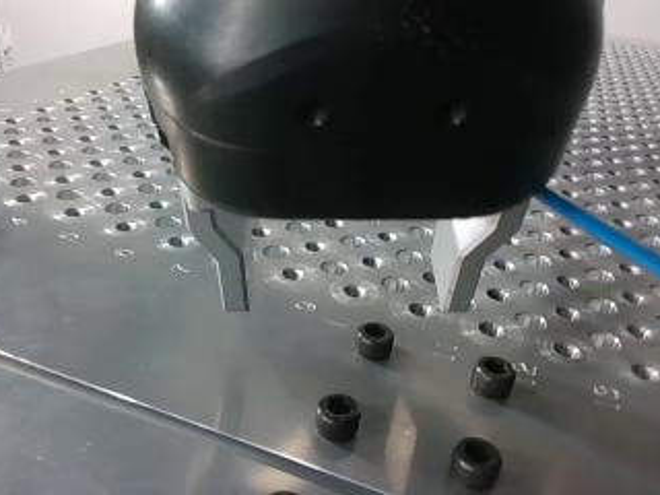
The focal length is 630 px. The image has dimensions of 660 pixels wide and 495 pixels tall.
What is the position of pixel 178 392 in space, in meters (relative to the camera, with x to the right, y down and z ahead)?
(-0.034, 0.033, 0.140)

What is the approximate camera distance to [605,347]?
0.583 ft

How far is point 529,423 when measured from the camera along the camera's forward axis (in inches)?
5.73

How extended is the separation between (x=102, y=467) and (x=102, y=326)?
47 mm

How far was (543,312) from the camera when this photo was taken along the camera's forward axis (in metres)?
0.19

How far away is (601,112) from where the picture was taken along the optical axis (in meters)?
0.41

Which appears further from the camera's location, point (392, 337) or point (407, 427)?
point (392, 337)

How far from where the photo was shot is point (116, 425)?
0.13 meters

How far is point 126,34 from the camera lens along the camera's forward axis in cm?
141.4

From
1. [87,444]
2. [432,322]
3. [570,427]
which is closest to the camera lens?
[87,444]

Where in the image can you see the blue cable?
(623, 246)

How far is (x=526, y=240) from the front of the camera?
0.23 meters

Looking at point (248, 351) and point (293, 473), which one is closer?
point (293, 473)

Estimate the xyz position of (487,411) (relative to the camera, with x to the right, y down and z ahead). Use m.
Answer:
(0.037, 0.038, 0.147)

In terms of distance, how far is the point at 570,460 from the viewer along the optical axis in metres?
0.14

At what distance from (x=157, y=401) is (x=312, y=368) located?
3.8cm

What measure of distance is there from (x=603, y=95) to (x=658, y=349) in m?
0.31

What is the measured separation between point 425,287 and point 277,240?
0.170 feet
